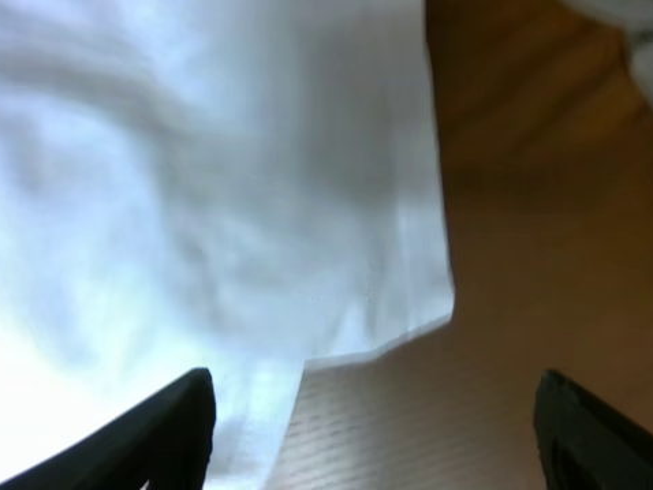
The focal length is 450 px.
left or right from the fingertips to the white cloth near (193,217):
left
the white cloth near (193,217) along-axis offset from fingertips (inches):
3.9
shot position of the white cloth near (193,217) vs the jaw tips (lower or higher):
higher
